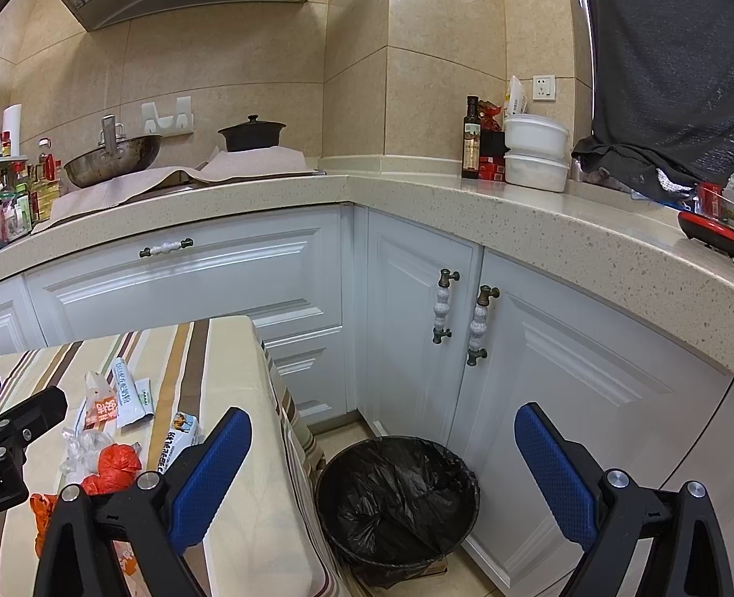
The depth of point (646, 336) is 22cm.
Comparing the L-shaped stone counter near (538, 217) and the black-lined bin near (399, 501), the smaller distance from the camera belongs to the L-shaped stone counter.
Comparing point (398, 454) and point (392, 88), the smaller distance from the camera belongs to point (398, 454).
